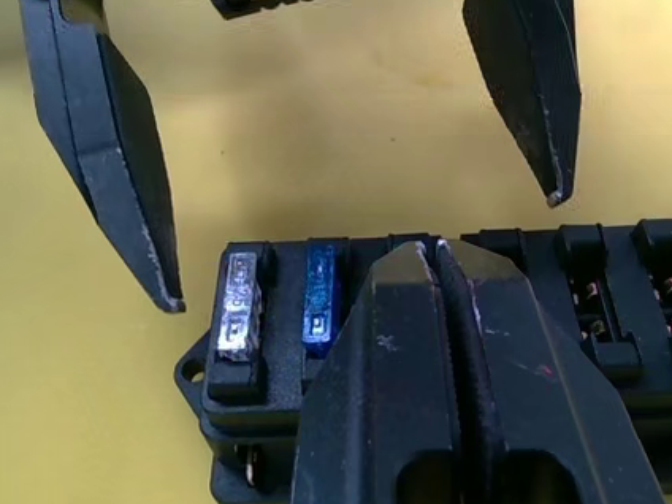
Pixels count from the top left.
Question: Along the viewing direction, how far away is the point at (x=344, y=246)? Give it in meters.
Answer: Around 0.130 meters.

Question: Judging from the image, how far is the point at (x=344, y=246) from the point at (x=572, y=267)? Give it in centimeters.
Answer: Around 4.7 centimeters.

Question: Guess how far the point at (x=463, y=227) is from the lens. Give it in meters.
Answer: Around 0.162 meters.

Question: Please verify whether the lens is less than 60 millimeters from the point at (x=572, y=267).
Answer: Nope.

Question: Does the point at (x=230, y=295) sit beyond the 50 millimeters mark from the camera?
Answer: Yep.

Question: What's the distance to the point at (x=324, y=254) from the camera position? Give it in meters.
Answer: Around 0.128 meters.

